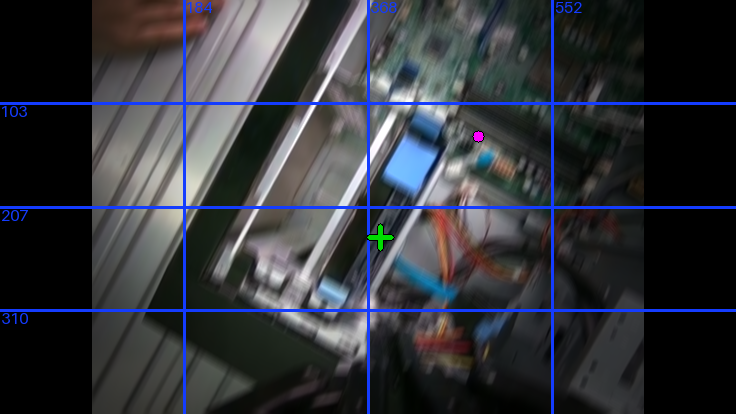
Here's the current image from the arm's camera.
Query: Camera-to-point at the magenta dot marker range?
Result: 12.7 inches
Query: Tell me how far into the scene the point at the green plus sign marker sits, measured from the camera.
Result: 7.6 inches
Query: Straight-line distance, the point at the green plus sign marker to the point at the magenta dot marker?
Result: 7.2 inches
